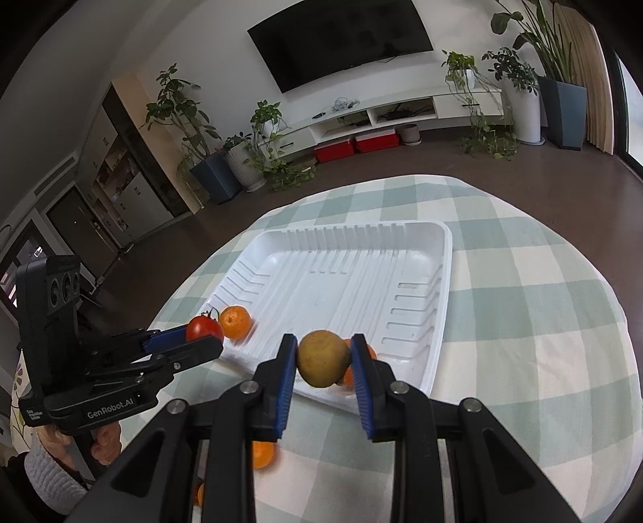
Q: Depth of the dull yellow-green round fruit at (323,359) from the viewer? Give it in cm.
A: 10.0 centimetres
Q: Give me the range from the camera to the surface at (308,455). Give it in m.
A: 0.152 metres
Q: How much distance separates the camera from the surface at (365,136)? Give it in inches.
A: 71.7 inches
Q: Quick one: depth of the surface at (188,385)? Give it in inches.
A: 9.7 inches
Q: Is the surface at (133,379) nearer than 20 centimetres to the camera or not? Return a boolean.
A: True
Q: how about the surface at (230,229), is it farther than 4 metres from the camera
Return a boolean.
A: False
